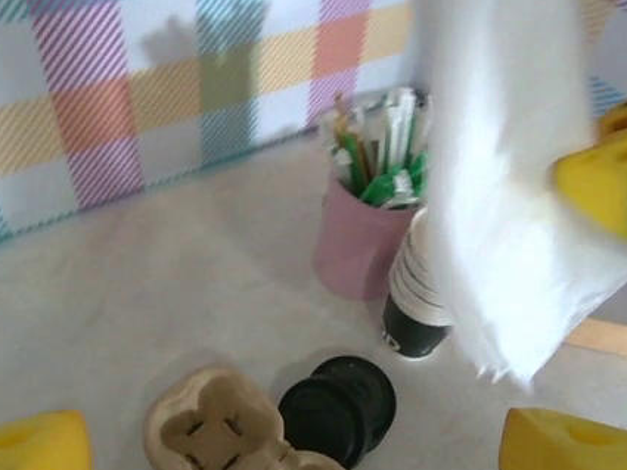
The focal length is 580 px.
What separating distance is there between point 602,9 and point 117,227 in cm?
66.1

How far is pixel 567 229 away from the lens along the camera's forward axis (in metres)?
0.242

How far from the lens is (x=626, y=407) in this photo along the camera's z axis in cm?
63.8

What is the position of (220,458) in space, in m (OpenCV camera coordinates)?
(-0.083, 0.199, 0.515)

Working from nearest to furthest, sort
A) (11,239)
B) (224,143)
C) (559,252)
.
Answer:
(559,252) → (11,239) → (224,143)

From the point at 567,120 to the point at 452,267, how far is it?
0.074 meters

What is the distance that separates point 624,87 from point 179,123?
0.567 m

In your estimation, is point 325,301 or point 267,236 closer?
point 325,301

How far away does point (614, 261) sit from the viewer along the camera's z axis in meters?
0.249

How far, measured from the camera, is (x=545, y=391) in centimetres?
63.7

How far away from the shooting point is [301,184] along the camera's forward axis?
2.598 feet

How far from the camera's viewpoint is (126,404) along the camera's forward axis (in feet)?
1.848

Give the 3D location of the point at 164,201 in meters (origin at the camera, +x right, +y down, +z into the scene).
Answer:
(-0.193, -0.044, 0.742)

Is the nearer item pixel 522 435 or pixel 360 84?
pixel 522 435

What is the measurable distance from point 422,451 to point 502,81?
1.491 feet

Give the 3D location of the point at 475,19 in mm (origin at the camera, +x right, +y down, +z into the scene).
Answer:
(54, -71, 192)

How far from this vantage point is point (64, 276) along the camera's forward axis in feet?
2.129

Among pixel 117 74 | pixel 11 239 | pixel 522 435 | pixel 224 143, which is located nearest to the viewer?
pixel 522 435

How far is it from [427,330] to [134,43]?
43.1 centimetres

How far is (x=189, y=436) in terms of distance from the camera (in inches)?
20.59

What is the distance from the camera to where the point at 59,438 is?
8.2cm

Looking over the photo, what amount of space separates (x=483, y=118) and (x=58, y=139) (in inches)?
21.88
